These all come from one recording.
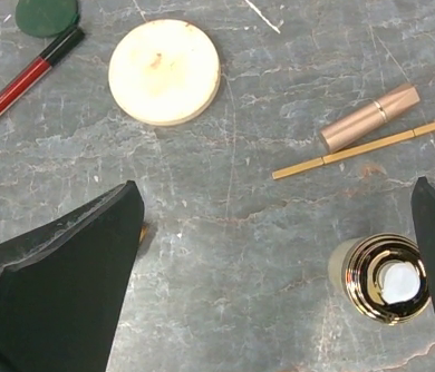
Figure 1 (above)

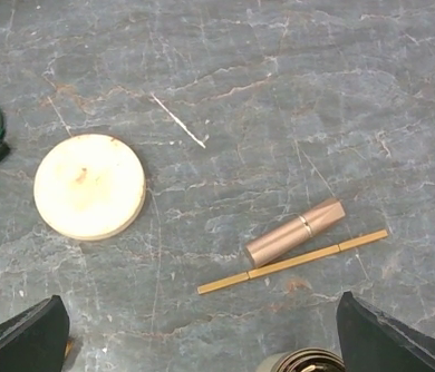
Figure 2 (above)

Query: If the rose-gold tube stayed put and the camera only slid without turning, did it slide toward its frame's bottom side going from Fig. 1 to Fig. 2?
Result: No
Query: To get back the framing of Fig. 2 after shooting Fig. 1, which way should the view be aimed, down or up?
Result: Up
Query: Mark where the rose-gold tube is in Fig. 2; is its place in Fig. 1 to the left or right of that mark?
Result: Right
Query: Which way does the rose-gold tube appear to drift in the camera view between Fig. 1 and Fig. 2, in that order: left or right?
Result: Left
